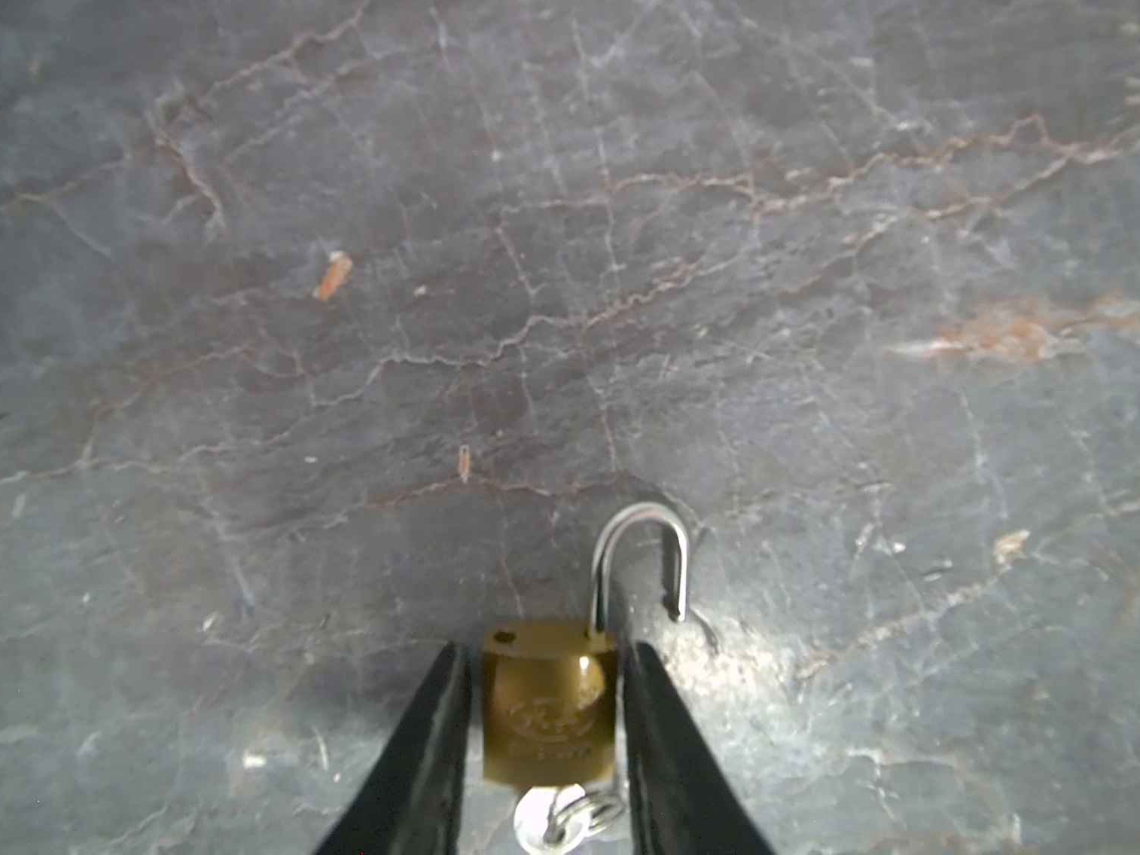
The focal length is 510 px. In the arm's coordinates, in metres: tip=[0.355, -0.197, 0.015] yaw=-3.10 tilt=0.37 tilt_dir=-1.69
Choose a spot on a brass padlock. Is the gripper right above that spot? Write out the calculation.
Brass padlock: pixel (549, 702)
Spot straight below the gripper: (537, 679)
Offset right in the picture: about 0.001 m
Offset up in the picture: about 0.000 m
Picture right, in the arm's axes = (cos(yaw), sin(yaw)) = (cos(-3.10), sin(-3.10)) = (-0.999, -0.042)
Picture up, in the arm's axes = (-sin(yaw), cos(yaw)) = (0.042, -0.999)
Move = offset right * picture right + offset up * picture up = 0.001 * (-0.999, -0.042) + 0.000 * (0.042, -0.999) = (-0.001, 0.000) m
Goal = tip + move = (0.355, -0.197) + (-0.001, 0.000) = (0.354, -0.197) m
Distance to move = sqrt((-0.001)^2 + 0.000^2) = 0.001 m
Lined up (within 0.02 m)? 0.001 < 0.02, so yes
